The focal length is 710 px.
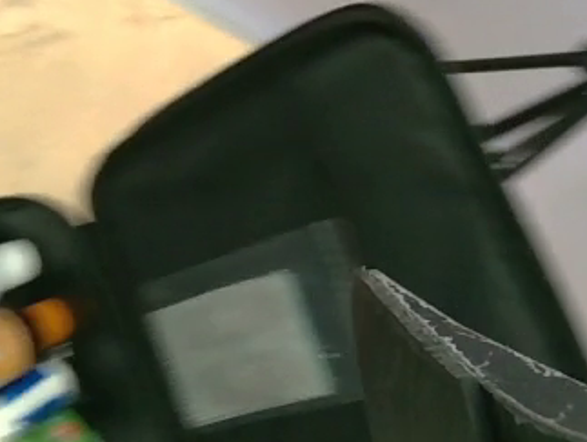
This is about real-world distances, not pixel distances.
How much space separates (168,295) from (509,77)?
0.669 m

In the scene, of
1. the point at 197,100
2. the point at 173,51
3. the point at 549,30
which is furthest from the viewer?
the point at 549,30

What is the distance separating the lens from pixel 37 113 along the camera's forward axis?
20.60 inches

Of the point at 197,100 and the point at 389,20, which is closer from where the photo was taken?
the point at 389,20

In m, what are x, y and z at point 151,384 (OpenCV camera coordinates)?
(-0.085, 0.097, 0.424)

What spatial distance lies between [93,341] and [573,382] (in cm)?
37.7

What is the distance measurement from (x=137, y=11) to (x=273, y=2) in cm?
17.5

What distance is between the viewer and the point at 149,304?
417mm

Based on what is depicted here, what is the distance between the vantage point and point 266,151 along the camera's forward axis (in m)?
0.374

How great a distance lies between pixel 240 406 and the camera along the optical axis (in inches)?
15.97

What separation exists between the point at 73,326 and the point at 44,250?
52 mm

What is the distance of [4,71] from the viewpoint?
51.2 centimetres

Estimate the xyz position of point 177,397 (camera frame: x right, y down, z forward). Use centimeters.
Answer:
(-7.0, 10.4, 42.2)

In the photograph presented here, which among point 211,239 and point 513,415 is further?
point 211,239

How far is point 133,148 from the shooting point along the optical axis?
40.1 cm

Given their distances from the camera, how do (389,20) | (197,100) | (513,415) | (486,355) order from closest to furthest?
(513,415)
(486,355)
(389,20)
(197,100)

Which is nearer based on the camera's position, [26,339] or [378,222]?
[378,222]

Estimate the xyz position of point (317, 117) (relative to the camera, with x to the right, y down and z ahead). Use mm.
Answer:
(11, -53, 364)

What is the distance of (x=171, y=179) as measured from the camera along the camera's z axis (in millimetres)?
395

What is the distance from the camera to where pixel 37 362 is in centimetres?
43.0

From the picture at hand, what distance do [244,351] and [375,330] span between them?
0.277 m

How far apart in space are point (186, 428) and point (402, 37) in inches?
9.93

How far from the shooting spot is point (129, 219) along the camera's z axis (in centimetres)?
40.8
